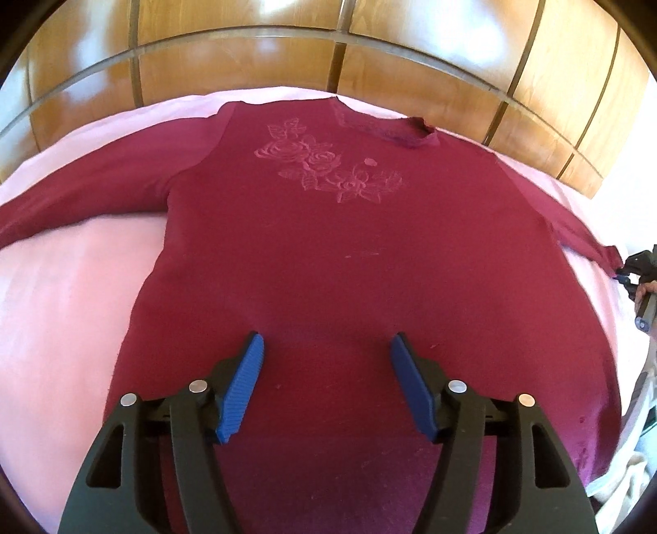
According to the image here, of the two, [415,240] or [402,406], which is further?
[415,240]

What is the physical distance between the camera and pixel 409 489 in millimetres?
79

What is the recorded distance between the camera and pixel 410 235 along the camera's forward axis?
154mm

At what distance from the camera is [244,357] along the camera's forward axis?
88 mm

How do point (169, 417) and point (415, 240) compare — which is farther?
point (415, 240)

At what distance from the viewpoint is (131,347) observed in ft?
0.296

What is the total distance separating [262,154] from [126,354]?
0.163 meters

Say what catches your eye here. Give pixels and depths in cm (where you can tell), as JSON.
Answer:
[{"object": "glossy wooden panelled headboard", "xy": [246, 66], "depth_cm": 30.2}, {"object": "raised rose motif", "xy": [352, 186], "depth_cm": 17.0}, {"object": "pale pink patterned bedspread", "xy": [61, 312]}]

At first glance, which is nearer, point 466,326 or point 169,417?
point 169,417

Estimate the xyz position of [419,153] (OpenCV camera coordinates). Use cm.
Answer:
(9.3, -12.6, 22.4)

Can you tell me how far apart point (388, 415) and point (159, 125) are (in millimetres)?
317

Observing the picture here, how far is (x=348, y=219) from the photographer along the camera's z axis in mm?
152

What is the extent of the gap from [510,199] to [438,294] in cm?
19.5

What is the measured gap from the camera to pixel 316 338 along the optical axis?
0.375 feet

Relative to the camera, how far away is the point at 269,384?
100 mm

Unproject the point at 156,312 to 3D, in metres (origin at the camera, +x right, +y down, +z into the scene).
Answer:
(-0.083, 0.016, 0.103)

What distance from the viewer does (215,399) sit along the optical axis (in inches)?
2.65

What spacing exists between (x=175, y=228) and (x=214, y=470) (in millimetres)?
128
